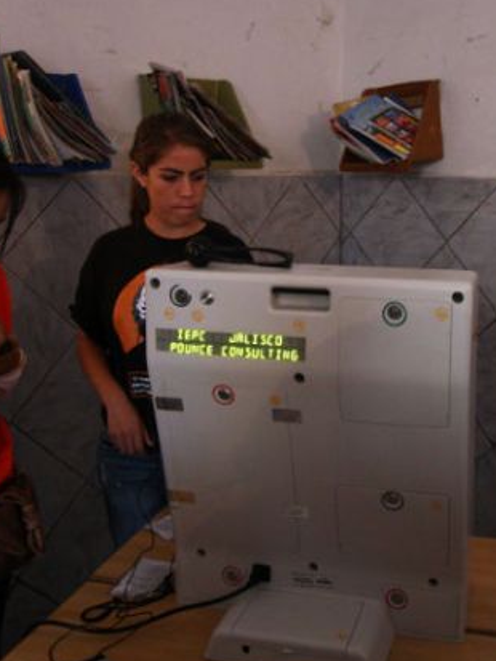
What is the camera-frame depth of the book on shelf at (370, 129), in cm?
281.2
